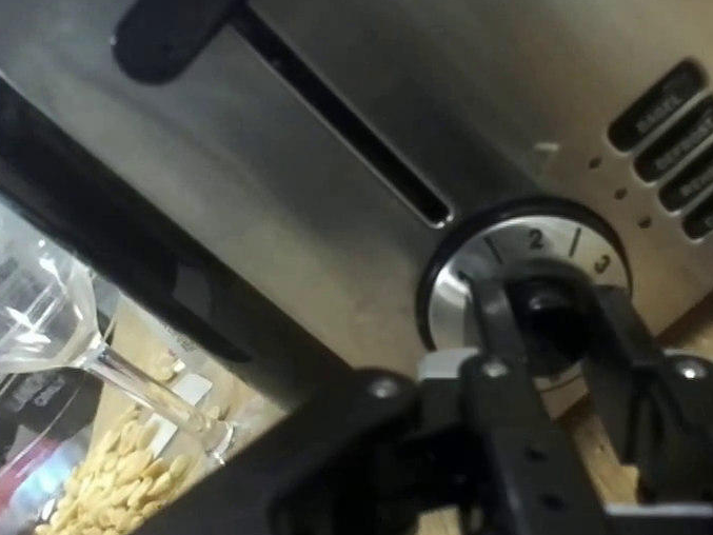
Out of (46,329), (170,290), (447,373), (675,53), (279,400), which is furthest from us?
(46,329)

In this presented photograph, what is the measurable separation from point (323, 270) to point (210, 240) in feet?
0.08

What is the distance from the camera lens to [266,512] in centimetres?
9.3

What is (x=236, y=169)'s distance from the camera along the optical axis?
162mm

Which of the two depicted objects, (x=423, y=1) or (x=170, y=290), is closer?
(x=423, y=1)

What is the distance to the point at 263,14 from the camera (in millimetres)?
148

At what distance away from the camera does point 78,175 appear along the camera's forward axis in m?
0.16

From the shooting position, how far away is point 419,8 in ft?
0.49

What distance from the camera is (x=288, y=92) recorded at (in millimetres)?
155

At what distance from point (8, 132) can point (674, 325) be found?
17.5 cm

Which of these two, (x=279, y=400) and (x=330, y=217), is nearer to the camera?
(x=330, y=217)

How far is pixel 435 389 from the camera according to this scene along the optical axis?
0.430ft

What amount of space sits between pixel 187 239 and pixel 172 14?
48mm

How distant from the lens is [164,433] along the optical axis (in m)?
0.44

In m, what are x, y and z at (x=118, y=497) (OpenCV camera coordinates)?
(-0.122, 0.119, 0.414)

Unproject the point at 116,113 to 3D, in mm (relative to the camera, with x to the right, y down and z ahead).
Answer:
(-47, -31, 155)

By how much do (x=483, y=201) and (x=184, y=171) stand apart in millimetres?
64

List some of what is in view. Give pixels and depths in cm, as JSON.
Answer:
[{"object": "toaster", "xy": [423, 51], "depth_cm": 15.4}]
